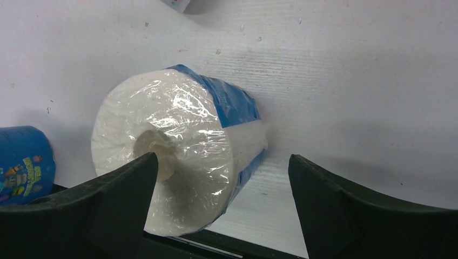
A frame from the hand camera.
With focus locked on the placed blue roll near (27, 164), does the white roll near (175, 113) sit behind the focus or in front of the focus?
Answer:
In front of the focus.
If the gripper closed right now aiming at the placed blue roll near (27, 164), on which side of the placed blue roll near (27, 164), from the camera's view, would the gripper close, right or left?
Answer:
Right.
For someone standing behind the camera and facing the same way, is the placed blue roll near (27, 164) to their right or left of the white roll near (175, 113)?
Answer:
Left.
When rendering a z-buffer whose values increase with distance from the camera, which has the smaller value, the white roll near (175, 113) or the placed blue roll near (27, 164)?
Answer:
The white roll.
